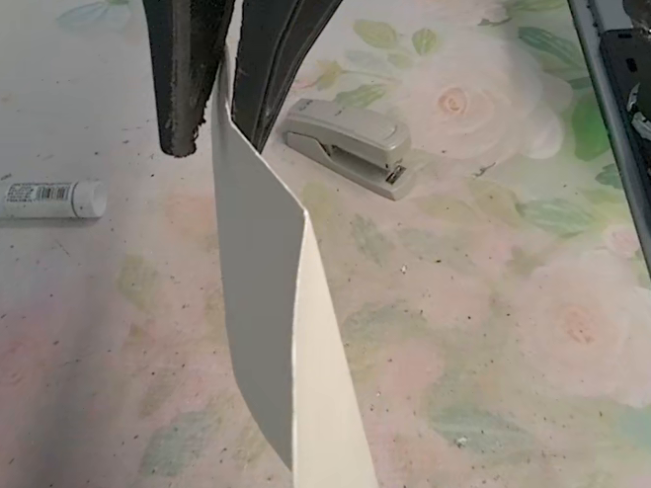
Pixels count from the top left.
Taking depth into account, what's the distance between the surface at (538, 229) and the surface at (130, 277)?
28.3 centimetres.
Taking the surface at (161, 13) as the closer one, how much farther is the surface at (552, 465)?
21.4 centimetres.
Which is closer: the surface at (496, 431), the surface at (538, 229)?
The surface at (496, 431).
